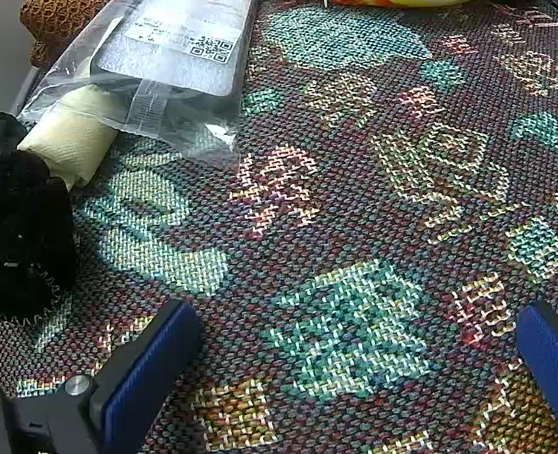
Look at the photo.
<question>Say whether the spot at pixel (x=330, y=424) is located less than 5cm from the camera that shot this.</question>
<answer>No</answer>
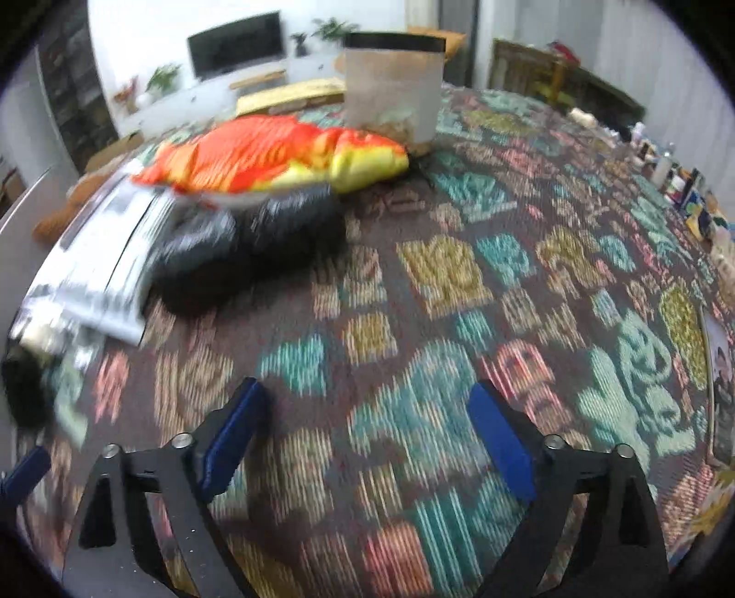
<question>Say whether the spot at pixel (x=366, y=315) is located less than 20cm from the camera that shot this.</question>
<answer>Yes</answer>
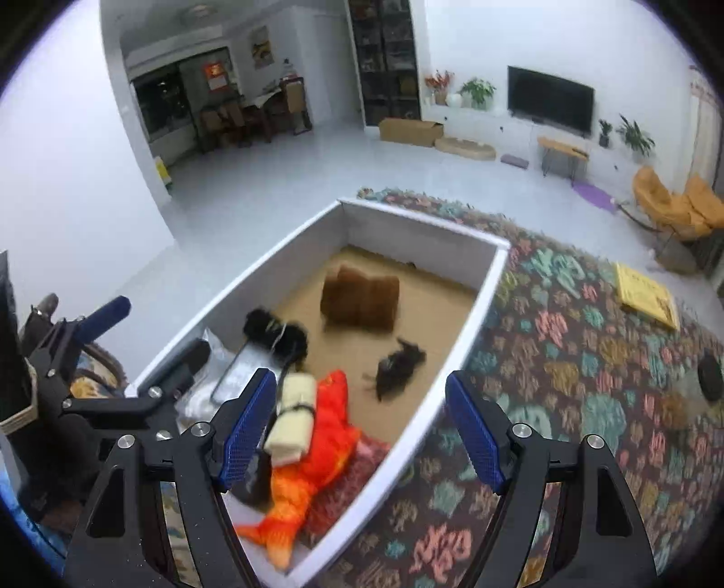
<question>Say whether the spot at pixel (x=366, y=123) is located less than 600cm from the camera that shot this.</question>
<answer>Yes</answer>
